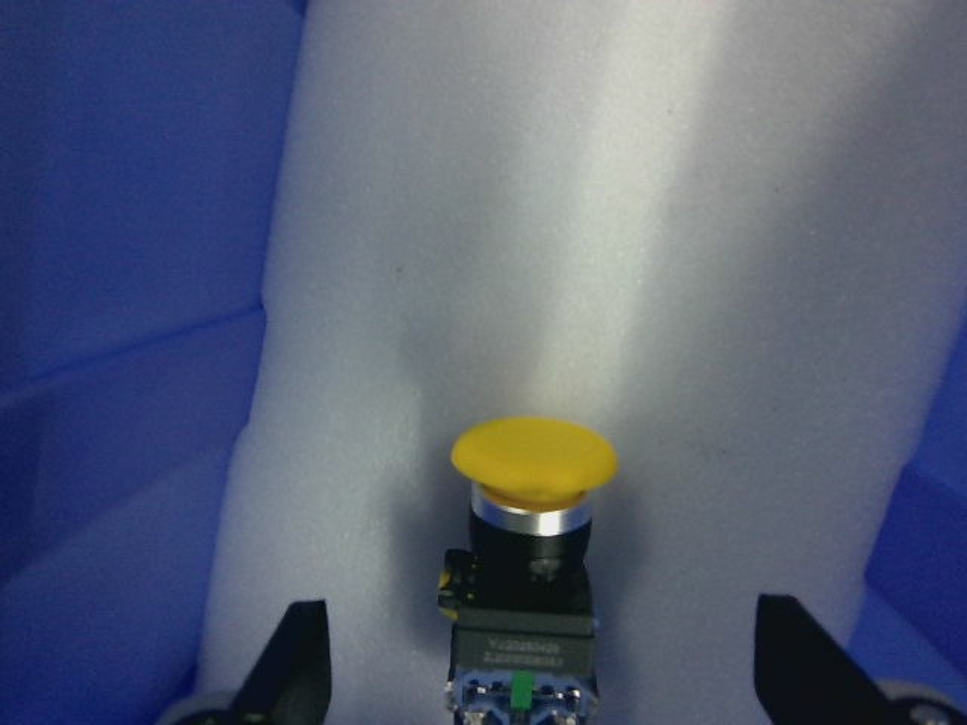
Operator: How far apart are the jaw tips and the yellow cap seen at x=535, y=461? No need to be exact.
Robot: Roughly 3 cm.
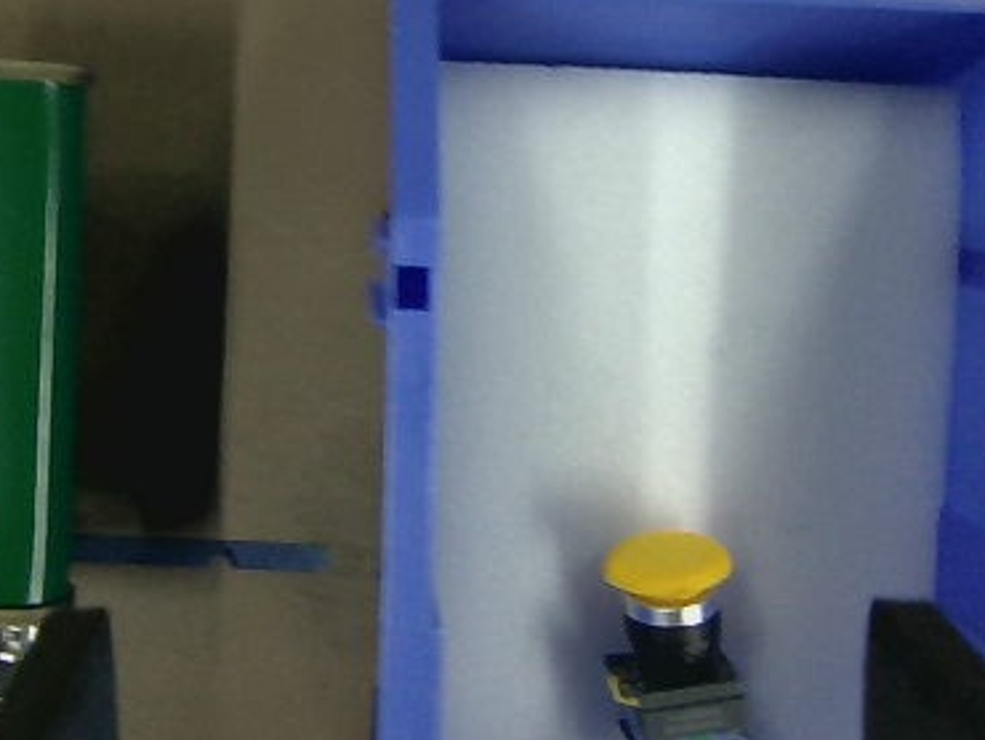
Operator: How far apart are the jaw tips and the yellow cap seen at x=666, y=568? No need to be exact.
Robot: Roughly 24 cm.
